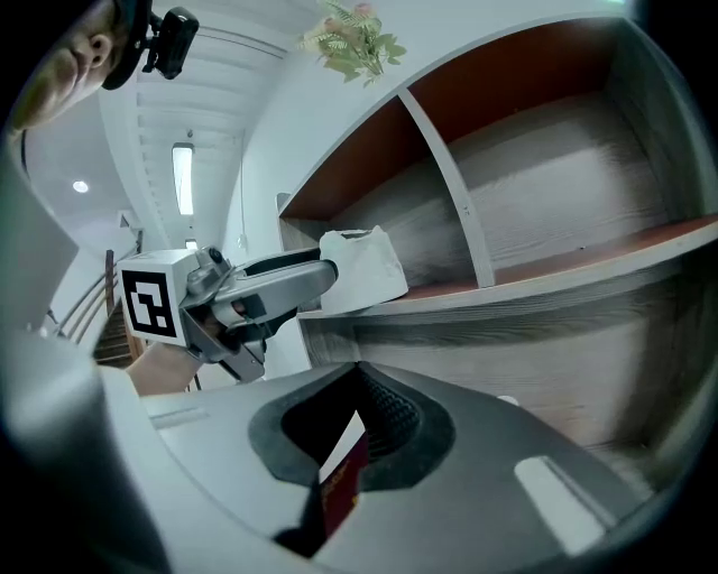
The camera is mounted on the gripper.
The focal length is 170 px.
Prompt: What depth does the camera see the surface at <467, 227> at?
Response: 11 centimeters

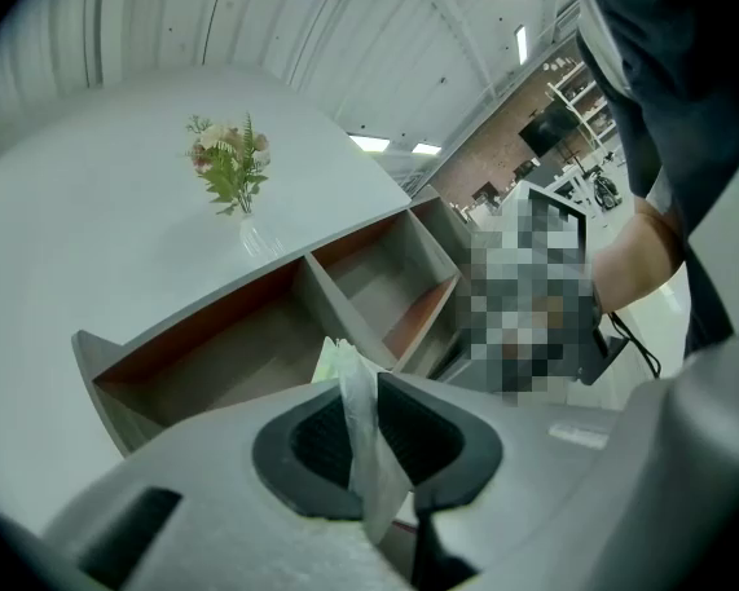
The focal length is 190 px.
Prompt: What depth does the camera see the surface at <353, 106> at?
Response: 167 centimeters

